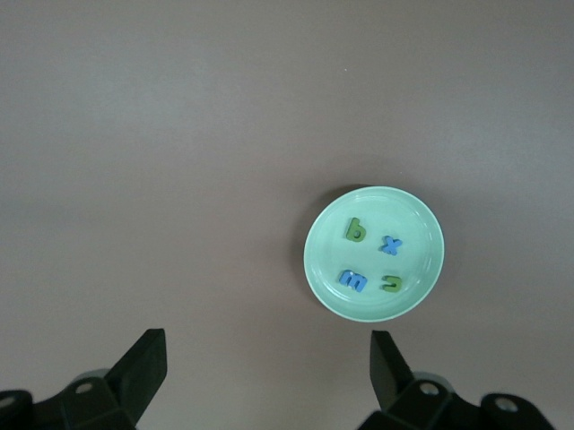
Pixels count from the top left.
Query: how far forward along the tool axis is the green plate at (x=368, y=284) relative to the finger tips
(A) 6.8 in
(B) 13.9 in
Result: (B)
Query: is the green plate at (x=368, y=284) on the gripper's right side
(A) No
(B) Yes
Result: (B)
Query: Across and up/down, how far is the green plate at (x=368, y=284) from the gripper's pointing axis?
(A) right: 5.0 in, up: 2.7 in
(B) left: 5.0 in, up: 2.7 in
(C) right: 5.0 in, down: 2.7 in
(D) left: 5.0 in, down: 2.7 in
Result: (C)
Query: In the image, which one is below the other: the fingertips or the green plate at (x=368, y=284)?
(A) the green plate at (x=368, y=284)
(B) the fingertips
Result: (B)
